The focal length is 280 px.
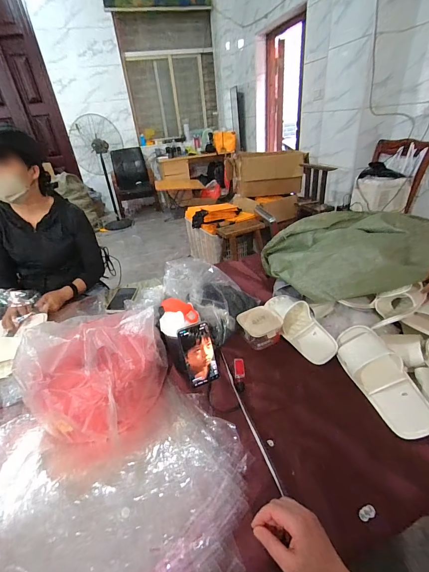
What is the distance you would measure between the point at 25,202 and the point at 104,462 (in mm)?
979

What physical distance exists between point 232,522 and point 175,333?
0.362 meters

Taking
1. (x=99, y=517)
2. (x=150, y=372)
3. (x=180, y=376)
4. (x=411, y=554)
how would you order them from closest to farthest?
(x=99, y=517), (x=150, y=372), (x=180, y=376), (x=411, y=554)

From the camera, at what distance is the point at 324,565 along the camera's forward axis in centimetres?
37.1

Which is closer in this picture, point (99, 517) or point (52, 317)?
point (99, 517)

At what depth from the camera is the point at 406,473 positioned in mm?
495

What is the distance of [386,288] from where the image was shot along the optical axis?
0.779m

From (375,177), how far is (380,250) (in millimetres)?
1904

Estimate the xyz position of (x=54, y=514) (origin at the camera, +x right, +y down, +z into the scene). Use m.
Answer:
(-0.261, 0.373, 0.451)

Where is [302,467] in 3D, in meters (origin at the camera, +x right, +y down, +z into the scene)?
(0.164, 0.338, 0.519)

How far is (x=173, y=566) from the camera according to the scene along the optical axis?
401 millimetres

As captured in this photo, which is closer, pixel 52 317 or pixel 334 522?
pixel 334 522

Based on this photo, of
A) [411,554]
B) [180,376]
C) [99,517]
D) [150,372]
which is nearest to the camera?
[99,517]

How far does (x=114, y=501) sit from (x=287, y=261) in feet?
2.174

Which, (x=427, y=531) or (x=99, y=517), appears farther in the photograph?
(x=427, y=531)

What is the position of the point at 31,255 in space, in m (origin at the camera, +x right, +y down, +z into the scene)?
(-0.778, -0.129, 1.183)

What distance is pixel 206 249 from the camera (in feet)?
9.504

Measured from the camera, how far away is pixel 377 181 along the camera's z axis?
2240mm

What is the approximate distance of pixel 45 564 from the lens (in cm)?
40.0

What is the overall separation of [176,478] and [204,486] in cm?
5.0

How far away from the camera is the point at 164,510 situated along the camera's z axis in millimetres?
448

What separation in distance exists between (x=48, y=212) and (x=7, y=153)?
0.835ft

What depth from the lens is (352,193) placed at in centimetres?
247.5
